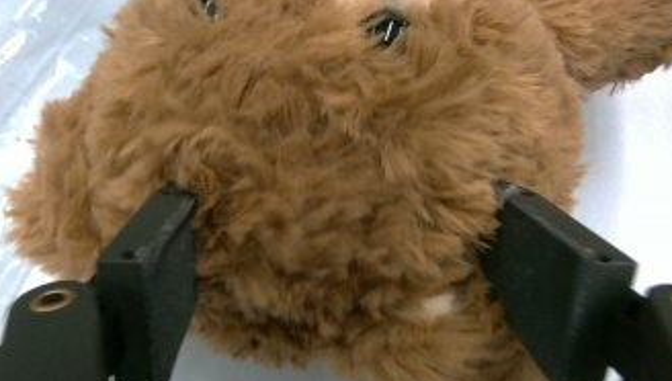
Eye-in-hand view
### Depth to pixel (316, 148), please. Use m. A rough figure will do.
About 0.09 m.

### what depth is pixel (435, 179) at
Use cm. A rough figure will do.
About 9 cm.

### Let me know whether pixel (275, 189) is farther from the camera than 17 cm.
No.

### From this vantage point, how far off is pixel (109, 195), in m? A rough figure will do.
About 0.09 m.

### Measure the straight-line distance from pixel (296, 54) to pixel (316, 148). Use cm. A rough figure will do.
About 2 cm.

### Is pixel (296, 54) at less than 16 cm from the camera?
Yes.

